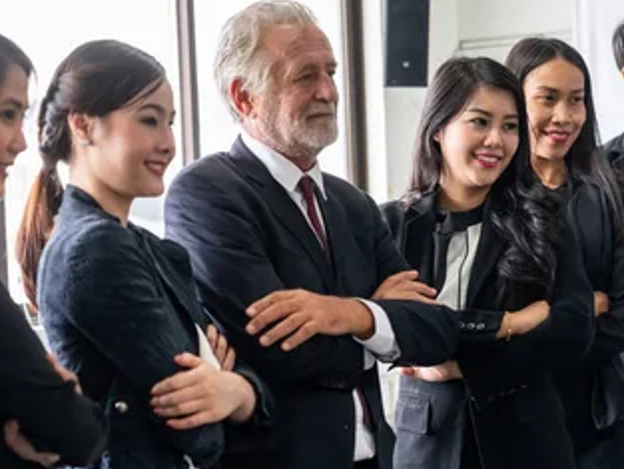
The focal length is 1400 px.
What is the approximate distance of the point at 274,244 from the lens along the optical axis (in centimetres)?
261

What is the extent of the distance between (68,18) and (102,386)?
2.36 meters

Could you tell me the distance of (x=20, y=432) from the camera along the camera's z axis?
1879 mm

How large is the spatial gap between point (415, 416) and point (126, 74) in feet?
3.41

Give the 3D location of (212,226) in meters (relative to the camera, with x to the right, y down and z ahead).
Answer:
(-0.18, -0.01, 2.55)

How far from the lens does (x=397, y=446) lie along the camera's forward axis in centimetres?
298

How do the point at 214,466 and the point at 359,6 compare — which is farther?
the point at 359,6

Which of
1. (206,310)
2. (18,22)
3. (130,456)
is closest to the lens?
(130,456)

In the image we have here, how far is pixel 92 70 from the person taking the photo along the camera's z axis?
7.55 feet

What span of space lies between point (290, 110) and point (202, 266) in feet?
1.19

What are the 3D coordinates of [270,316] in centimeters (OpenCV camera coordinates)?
(-7, 14, 246)

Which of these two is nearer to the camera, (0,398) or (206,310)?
(0,398)

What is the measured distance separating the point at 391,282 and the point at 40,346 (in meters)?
1.00

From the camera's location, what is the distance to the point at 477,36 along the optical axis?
5607 mm

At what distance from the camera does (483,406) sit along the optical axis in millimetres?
2863

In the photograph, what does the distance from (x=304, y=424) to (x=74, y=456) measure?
705 millimetres

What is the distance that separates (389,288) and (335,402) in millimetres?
262

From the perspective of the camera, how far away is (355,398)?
8.82ft

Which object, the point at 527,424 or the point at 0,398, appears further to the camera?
the point at 527,424

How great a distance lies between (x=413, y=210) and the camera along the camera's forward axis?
9.91ft

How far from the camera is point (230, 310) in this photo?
2534 millimetres

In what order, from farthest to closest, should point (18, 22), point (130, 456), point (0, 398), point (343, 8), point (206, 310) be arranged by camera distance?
point (343, 8) > point (18, 22) > point (206, 310) > point (130, 456) > point (0, 398)

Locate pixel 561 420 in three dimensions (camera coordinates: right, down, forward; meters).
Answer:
(0.52, 0.39, 2.94)
